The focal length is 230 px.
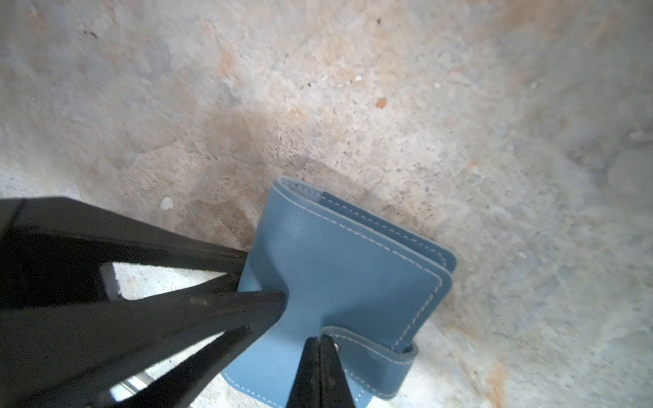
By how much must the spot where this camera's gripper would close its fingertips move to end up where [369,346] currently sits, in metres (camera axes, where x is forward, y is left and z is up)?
(-0.002, -0.023, 0.003)

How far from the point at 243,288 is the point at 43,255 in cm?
6.3

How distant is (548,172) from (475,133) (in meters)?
0.03

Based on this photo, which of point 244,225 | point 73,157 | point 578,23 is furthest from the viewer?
point 73,157

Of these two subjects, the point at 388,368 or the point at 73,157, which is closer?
the point at 388,368

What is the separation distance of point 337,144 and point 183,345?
8.3 cm

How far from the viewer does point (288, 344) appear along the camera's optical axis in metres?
0.10

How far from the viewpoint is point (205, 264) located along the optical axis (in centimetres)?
9.5

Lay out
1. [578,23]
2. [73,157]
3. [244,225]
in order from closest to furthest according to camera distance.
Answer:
[578,23]
[244,225]
[73,157]

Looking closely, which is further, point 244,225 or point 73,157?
point 73,157

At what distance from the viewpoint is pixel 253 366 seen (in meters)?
0.11

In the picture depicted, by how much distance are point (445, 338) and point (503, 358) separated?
0.076 ft

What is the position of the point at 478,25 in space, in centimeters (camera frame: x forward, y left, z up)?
(7.3, -5.2, 5.8)

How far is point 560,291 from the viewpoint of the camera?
8.5 centimetres

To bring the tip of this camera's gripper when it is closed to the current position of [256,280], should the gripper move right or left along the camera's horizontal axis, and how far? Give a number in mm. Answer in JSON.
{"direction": "left", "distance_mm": 24}

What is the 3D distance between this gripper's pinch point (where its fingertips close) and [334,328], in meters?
0.01

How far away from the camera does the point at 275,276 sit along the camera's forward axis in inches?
3.84

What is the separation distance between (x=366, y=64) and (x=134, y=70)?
111mm

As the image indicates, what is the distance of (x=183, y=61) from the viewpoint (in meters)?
0.10

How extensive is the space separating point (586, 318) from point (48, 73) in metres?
0.27

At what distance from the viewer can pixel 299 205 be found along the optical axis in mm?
88

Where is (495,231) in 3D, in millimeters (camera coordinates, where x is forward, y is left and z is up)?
(86, -68, -4)

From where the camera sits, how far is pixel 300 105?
0.09 metres

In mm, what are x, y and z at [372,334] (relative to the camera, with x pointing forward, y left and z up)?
(93, -23, -43)

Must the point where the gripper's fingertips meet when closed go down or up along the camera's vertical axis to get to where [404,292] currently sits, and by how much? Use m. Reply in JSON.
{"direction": "up", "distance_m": 0.025}

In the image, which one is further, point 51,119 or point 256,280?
point 51,119

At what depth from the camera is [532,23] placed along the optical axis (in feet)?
0.23
